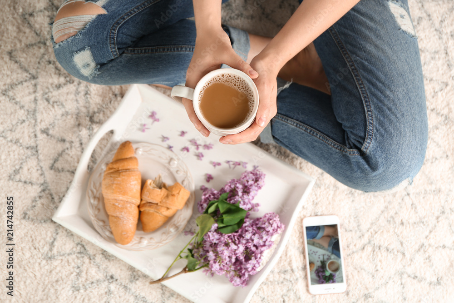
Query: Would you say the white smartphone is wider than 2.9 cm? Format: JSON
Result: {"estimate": true}
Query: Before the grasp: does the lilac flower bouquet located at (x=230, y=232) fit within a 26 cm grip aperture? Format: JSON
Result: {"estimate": true}
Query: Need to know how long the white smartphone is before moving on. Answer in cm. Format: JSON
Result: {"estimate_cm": 15.3}
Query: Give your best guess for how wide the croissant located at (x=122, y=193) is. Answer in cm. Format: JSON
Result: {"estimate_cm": 6.2}
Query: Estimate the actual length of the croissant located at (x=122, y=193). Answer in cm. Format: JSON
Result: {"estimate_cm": 16.8}
